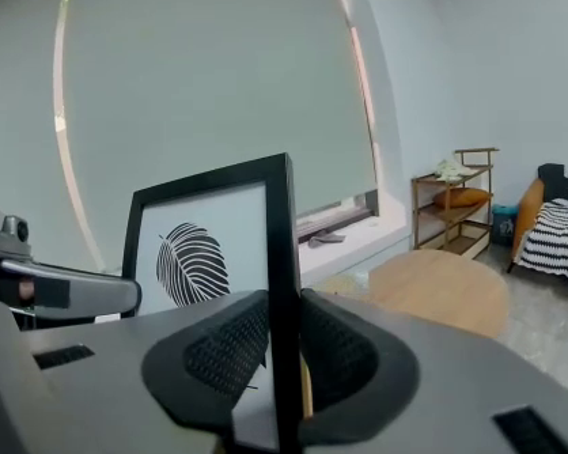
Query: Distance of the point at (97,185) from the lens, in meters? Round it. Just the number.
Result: 0.88
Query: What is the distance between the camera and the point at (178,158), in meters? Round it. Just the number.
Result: 1.00
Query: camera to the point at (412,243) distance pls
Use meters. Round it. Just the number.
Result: 1.59
